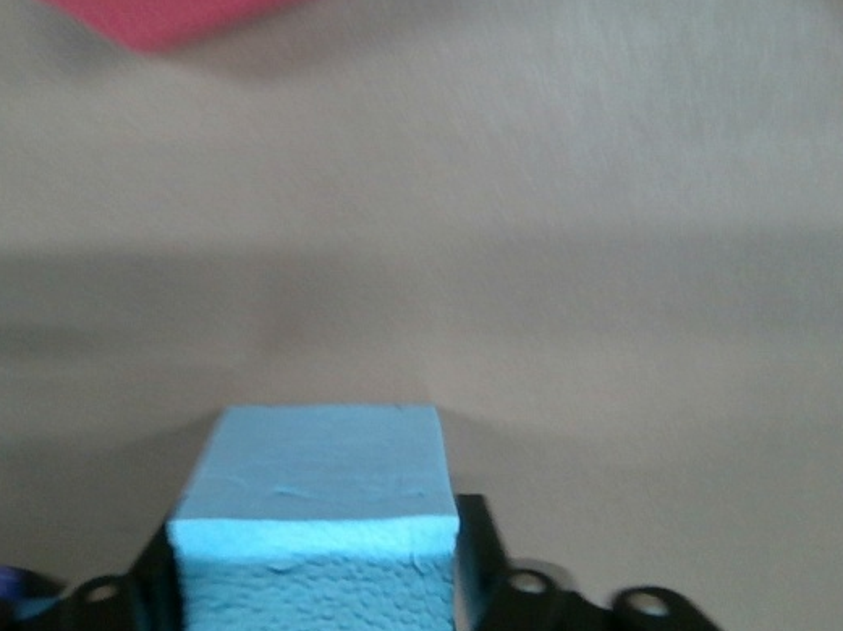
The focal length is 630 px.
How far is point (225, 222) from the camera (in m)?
0.17
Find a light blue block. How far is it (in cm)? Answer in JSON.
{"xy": [313, 529], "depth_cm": 12.2}
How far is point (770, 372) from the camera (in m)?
0.18
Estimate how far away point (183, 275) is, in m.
0.17
